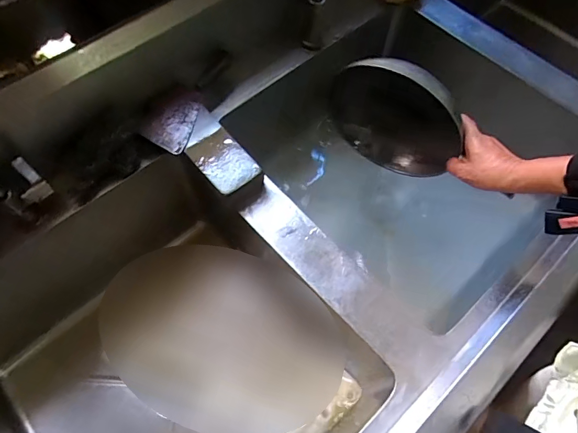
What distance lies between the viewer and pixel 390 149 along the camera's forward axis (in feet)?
2.539

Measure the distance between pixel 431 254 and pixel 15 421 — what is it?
2.794 feet

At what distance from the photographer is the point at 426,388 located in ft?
1.699

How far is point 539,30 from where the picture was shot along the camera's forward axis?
3.908 ft

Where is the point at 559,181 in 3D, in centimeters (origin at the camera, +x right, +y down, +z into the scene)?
(32.1, -4.2, 48.0)

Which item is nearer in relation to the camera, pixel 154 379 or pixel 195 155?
pixel 195 155

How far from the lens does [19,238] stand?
2.038ft

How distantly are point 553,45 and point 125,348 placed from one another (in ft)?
4.434

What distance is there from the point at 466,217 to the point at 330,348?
0.382 meters

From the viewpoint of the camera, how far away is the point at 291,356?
788 mm

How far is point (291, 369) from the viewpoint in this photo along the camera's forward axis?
78.3cm

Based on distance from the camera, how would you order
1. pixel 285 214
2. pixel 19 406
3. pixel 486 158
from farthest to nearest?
pixel 19 406 > pixel 285 214 > pixel 486 158

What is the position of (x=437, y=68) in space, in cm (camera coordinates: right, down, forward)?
(34.2, -34.2, 93.1)

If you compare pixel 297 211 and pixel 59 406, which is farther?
pixel 59 406

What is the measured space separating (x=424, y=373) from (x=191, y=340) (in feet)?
1.519

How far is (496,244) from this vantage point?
80.9 cm

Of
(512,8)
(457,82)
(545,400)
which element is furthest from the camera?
(512,8)

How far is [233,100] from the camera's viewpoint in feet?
2.421

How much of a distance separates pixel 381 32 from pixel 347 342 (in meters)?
0.658

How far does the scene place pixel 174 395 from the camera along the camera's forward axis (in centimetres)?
78.1

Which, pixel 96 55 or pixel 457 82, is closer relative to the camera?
pixel 96 55

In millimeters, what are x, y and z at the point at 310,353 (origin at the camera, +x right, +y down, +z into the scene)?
(42, 265, 781)

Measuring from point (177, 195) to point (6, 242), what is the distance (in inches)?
11.11
